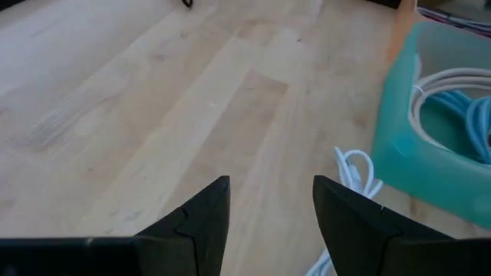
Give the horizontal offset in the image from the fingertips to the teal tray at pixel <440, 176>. Around 14.2 cm to the right.
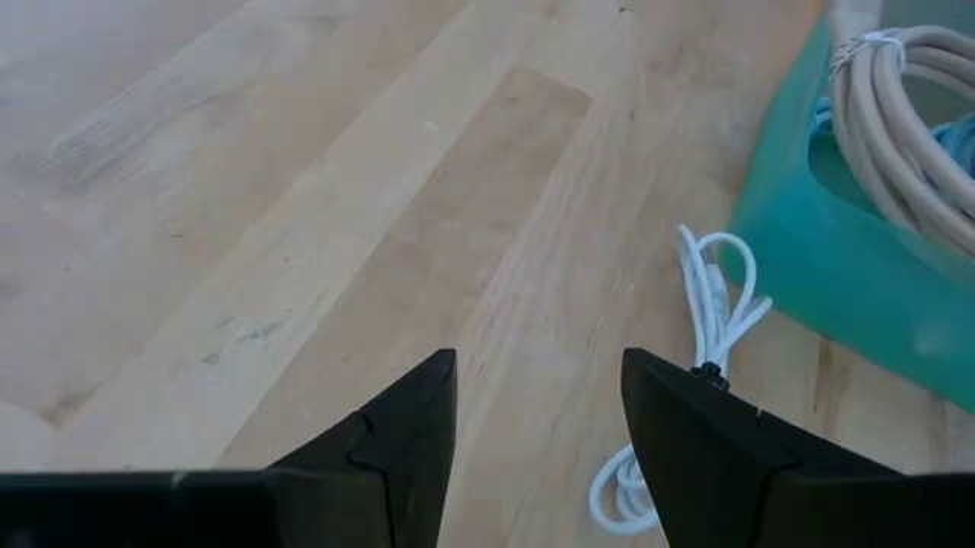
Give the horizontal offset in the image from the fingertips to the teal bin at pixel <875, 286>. Around 13.7 cm to the right.
